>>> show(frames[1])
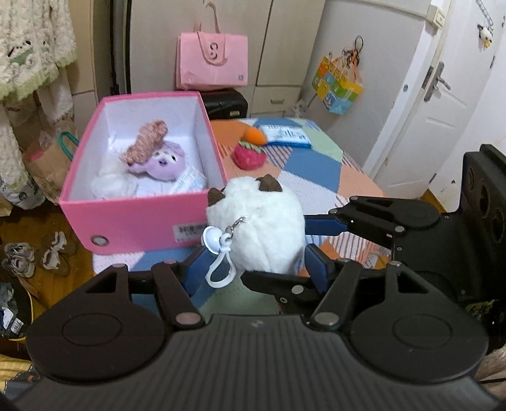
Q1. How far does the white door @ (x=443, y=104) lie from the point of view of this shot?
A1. 895 millimeters.

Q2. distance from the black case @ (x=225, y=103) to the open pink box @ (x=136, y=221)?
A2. 864 millimeters.

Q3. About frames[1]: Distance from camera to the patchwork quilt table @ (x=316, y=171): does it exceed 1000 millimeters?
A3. No.

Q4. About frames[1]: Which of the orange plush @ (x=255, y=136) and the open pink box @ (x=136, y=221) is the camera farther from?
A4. The orange plush.

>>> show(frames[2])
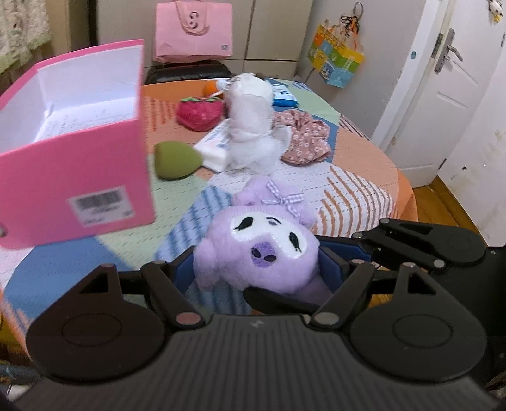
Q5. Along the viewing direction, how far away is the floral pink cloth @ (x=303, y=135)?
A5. 292 millimeters.

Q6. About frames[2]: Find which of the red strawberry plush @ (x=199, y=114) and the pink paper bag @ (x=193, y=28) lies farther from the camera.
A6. The pink paper bag.

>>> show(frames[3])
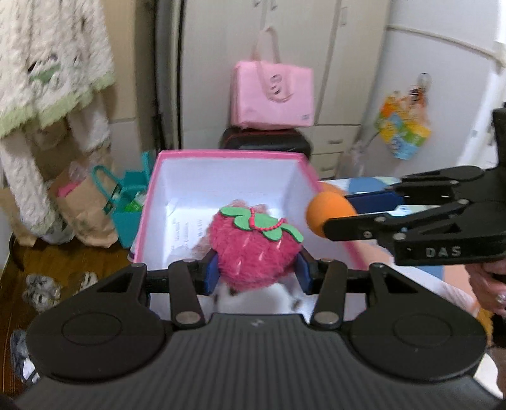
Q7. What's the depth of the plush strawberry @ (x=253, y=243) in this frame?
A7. 135 millimeters.

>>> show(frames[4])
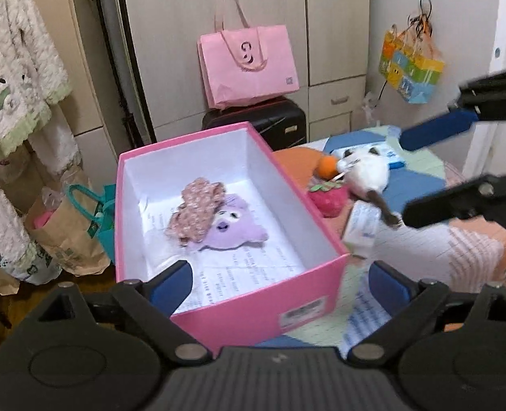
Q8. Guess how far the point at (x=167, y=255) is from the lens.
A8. 401 millimeters.

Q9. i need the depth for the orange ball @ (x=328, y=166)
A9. 483 millimeters.

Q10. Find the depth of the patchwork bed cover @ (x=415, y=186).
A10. 467 millimeters.

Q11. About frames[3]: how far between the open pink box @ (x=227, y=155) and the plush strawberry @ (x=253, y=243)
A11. 207 millimeters.

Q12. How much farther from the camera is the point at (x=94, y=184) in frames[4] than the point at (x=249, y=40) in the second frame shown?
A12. 226 millimeters.

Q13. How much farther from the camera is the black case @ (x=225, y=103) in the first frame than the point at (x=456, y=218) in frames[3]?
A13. 891 millimeters.

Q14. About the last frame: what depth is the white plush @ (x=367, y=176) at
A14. 424 millimeters.

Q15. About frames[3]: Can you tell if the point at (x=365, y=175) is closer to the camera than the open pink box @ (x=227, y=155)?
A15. No.

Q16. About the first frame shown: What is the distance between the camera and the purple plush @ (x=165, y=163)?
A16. 380 millimeters.

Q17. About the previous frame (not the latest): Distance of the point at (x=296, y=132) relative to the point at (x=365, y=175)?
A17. 607 millimeters.

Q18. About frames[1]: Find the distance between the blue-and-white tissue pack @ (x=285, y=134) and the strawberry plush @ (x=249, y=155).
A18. 156 millimeters.

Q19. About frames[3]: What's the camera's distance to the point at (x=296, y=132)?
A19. 987 millimeters.

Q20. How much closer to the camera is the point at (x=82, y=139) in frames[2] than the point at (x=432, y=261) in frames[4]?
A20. 241 millimeters.

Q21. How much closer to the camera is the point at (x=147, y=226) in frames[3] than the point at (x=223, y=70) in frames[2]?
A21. 660 millimeters.

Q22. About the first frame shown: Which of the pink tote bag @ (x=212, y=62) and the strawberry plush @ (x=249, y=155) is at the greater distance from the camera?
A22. The pink tote bag.

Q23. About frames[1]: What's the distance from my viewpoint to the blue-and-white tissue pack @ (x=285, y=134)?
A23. 558 millimeters.

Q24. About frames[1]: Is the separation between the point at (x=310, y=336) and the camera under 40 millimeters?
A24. No.

